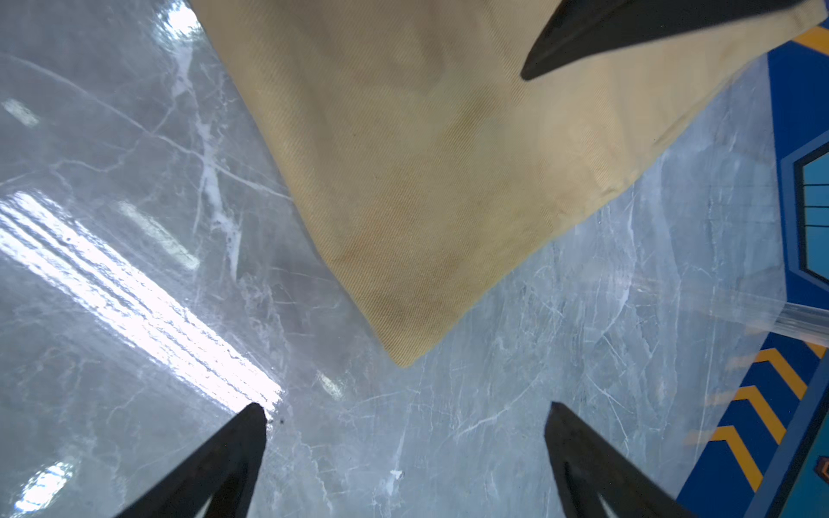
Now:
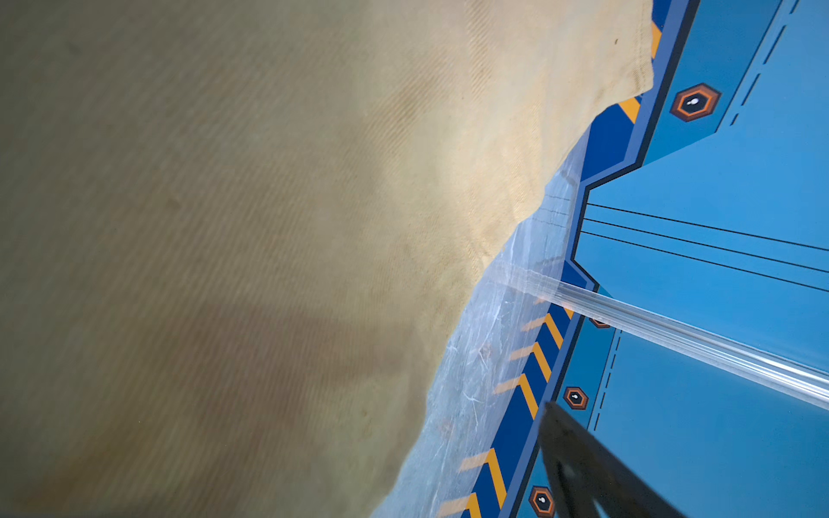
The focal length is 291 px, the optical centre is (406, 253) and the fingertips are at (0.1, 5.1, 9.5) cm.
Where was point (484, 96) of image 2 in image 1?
[527, 98]
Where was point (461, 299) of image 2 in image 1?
[532, 243]
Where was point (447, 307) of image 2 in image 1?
[515, 245]
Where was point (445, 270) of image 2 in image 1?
[516, 220]
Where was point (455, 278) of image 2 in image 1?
[527, 227]
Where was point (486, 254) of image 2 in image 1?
[563, 213]
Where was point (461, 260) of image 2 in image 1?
[534, 215]
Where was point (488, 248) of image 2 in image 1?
[565, 208]
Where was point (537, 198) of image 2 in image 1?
[623, 164]
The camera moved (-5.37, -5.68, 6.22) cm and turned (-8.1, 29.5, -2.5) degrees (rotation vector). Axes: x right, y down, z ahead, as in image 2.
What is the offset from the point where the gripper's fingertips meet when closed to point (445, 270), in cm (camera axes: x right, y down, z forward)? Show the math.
In image 1: (516, 220)
Lens distortion: small
Corrected for the turn = (516, 220) rotated by (8.1, -29.5, 2.5) degrees = (364, 181)
Shift in y = 181 − 270 = -89 px
Pixels from centre = 181 − 253 = -72 px
Depth = (focal length × move down − pixels from centre × move ahead) / shift = (291 × (-5.68) − (-72) × 6.22) / (-89) = (-1652.88 − (-447.84)) / (-89) = -1205.04 / (-89) = 13.5 cm
Right of the camera = (x − centre x) × depth / focal length = (445 − 406) × 13.5 / 291 = 1.8 cm
Down from the camera = (y − centre y) × depth / focal length = (270 − 253) × 13.5 / 291 = 0.8 cm
Offset = (right, down, depth) − fingertips = (1.8, 0.8, 13.5) − (0.1, 5.1, 9.5) = (1.7, -4.3, 4.0) cm
Between the fingers? no
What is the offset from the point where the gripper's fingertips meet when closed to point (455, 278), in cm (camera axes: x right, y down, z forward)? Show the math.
In image 1: (527, 227)
Lens distortion: small
Corrected for the turn = (527, 227) rotated by (8.1, -29.5, 2.5) degrees = (373, 189)
Shift in y = 189 − 278 = -89 px
Pixels from centre = 189 − 253 = -64 px
Depth = (focal length × move down − pixels from centre × move ahead) / shift = (291 × (-5.68) − (-64) × 6.22) / (-89) = (-1652.88 − (-398.08)) / (-89) = -1254.8 / (-89) = 14.1 cm
Right of the camera = (x − centre x) × depth / focal length = (455 − 406) × 14.1 / 291 = 2.4 cm
Down from the camera = (y − centre y) × depth / focal length = (278 − 253) × 14.1 / 291 = 1.2 cm
Offset = (right, down, depth) − fingertips = (2.4, 1.2, 14.1) − (0.1, 5.1, 9.5) = (2.3, -3.9, 4.6) cm
Between the fingers? no
